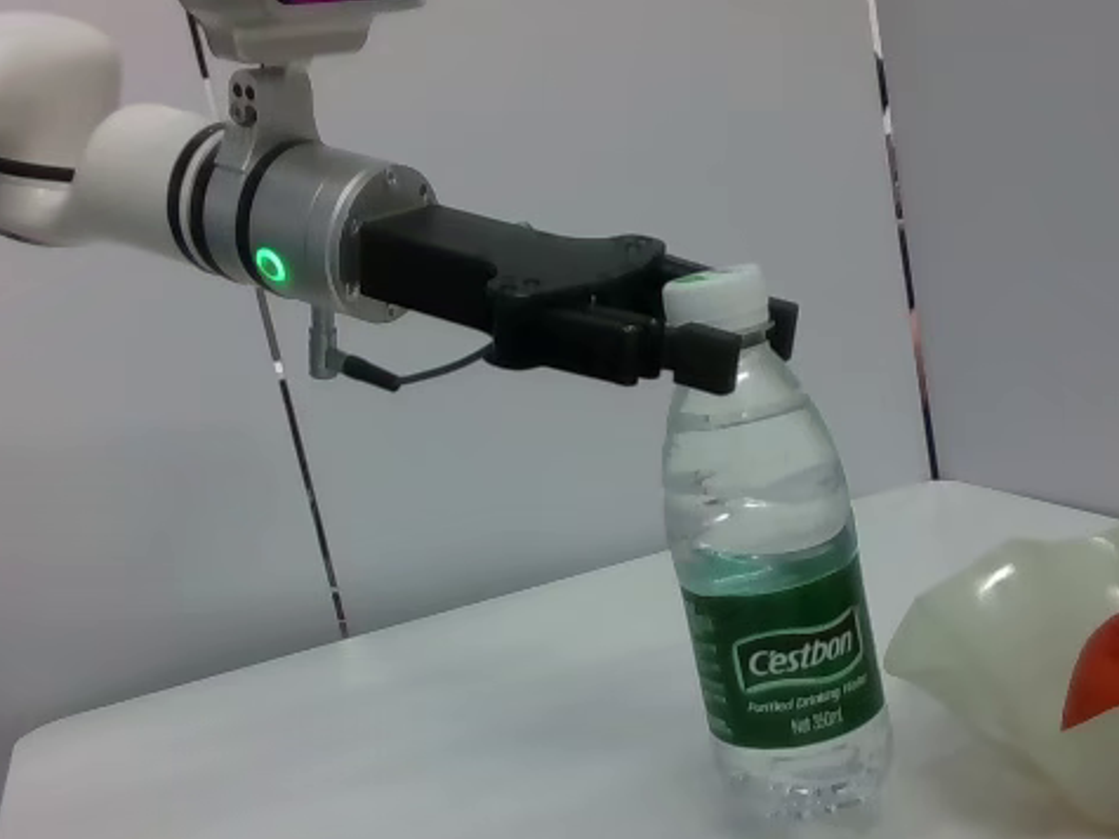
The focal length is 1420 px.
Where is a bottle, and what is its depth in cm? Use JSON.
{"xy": [757, 491], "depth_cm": 46.8}
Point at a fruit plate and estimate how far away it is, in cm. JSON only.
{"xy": [988, 642], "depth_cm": 55.8}
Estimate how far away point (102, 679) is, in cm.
84.7
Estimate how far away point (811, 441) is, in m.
0.470
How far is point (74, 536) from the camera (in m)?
0.829
